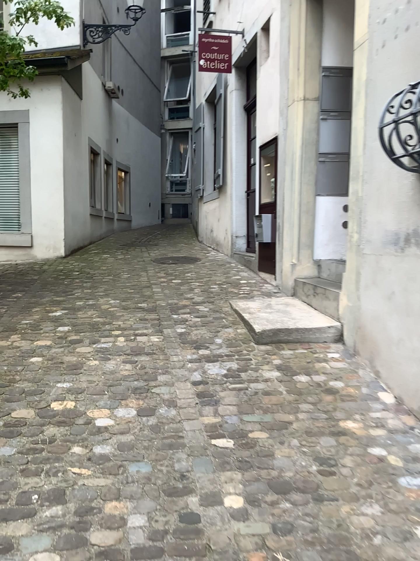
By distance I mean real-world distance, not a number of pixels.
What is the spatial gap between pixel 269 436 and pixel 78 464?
2.99 ft

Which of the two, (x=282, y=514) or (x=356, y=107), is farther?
(x=356, y=107)

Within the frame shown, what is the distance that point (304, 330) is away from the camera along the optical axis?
3498 millimetres

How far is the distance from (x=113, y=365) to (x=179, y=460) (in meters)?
1.04

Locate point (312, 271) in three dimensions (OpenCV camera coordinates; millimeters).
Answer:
(1019, -26, 4586)

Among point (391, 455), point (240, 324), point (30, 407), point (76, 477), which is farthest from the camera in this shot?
point (240, 324)

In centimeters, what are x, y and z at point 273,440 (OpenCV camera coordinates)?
(31, 81, 228)

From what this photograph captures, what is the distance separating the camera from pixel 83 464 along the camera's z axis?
2.04 meters

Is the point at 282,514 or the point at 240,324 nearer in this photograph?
the point at 282,514

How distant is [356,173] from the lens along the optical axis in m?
3.15

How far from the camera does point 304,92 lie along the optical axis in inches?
175

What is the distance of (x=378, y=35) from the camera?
2.90 m

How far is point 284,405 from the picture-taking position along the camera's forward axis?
8.50ft

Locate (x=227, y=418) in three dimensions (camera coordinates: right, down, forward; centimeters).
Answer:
(10, 76, 245)

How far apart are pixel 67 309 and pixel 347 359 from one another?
245 centimetres

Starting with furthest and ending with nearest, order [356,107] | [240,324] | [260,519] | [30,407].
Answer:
[240,324] → [356,107] → [30,407] → [260,519]

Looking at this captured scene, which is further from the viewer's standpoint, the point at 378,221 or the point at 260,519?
the point at 378,221

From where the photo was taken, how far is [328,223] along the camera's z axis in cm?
463

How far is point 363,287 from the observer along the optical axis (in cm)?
312

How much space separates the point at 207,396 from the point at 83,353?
1.01 m

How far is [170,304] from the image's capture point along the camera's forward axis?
14.3 ft

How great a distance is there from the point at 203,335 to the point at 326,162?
2.24 m

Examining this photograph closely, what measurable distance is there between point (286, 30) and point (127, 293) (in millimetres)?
2967
